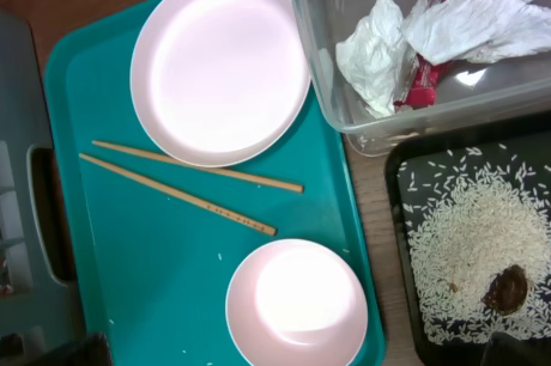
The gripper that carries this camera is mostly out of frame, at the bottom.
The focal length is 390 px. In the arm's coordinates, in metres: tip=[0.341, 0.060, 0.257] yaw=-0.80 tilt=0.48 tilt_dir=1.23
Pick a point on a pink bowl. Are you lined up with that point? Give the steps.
Pink bowl: at (296, 306)
Where the gripper would land: (362, 250)
Error right in the picture ~ -0.060 m
Error up in the picture ~ -0.053 m
Picture right, in the arm's axes = (cos(yaw), sin(yaw)) = (cos(-0.80), sin(-0.80)) = (0.697, -0.717)
Picture up, in the arm's axes = (-sin(yaw), cos(yaw)) = (0.717, 0.697)
Move = error right * picture right + error up * picture up = -0.060 * (0.697, -0.717) + (-0.053) * (0.717, 0.697) = (-0.080, 0.006) m
Target = tip + move = (0.341, 0.060) + (-0.080, 0.006) = (0.261, 0.066) m
Length of the move = sqrt((-0.080)**2 + 0.006**2) = 0.080 m
Lined up (within 0.02 m)? 0.080 >= 0.02, so no
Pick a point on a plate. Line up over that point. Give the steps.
Plate: at (219, 69)
Where the gripper would land: (362, 250)
Error right in the picture ~ -0.139 m
Error up in the picture ~ 0.173 m
Picture right, in the arm's axes = (cos(yaw), sin(yaw)) = (cos(-0.80), sin(-0.80)) = (0.697, -0.717)
Picture up, in the arm's axes = (-sin(yaw), cos(yaw)) = (0.717, 0.697)
Move = error right * picture right + error up * picture up = -0.139 * (0.697, -0.717) + 0.173 * (0.717, 0.697) = (0.027, 0.220) m
Target = tip + move = (0.341, 0.060) + (0.027, 0.220) = (0.368, 0.280) m
Length of the move = sqrt(0.027**2 + 0.220**2) = 0.222 m
Lined up already (within 0.02 m)? 0.222 >= 0.02, so no
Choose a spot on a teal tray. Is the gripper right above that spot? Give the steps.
Teal tray: at (150, 241)
Where the gripper would land: (362, 250)
Error right in the picture ~ -0.219 m
Error up in the picture ~ 0.002 m
Picture right, in the arm's axes = (cos(yaw), sin(yaw)) = (cos(-0.80), sin(-0.80)) = (0.697, -0.717)
Picture up, in the arm's axes = (-sin(yaw), cos(yaw)) = (0.717, 0.697)
Move = error right * picture right + error up * picture up = -0.219 * (0.697, -0.717) + 0.002 * (0.717, 0.697) = (-0.151, 0.158) m
Target = tip + move = (0.341, 0.060) + (-0.151, 0.158) = (0.190, 0.218) m
Length of the move = sqrt((-0.151)**2 + 0.158**2) = 0.219 m
Lined up (within 0.02 m)? 0.219 >= 0.02, so no
